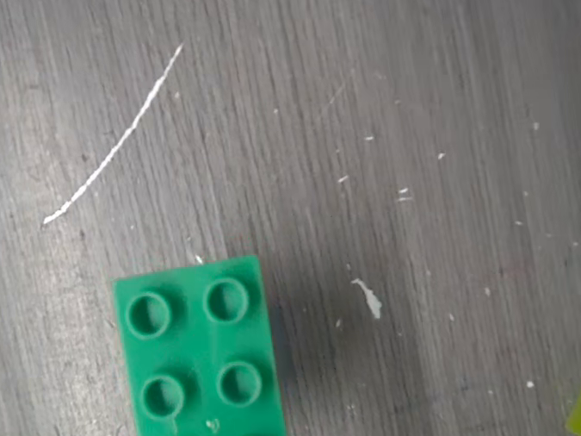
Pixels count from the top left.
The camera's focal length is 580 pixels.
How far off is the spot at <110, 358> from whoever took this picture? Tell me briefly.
The camera is separated from the spot at <110, 358> by 21.3 centimeters.
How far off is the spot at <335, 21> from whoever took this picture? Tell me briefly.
The camera is separated from the spot at <335, 21> by 22.0 centimeters.
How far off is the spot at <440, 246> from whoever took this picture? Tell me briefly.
The camera is separated from the spot at <440, 246> by 21.4 centimeters.
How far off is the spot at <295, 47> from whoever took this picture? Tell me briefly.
The camera is separated from the spot at <295, 47> by 21.9 centimeters.
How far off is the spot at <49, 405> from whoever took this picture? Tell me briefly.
The camera is separated from the spot at <49, 405> by 21.1 centimeters.
